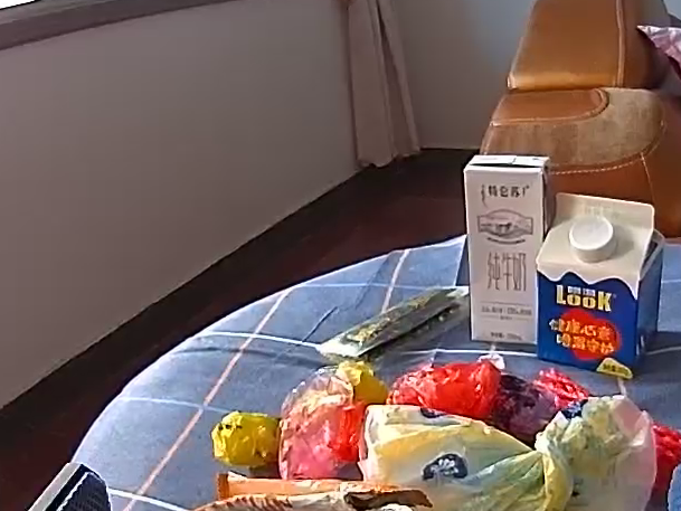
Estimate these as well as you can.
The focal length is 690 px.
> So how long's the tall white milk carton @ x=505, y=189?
0.134 meters.
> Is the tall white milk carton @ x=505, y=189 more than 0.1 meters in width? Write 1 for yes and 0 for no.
0
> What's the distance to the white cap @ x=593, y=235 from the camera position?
0.419 meters.
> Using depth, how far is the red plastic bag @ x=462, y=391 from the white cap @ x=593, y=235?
0.148 meters.
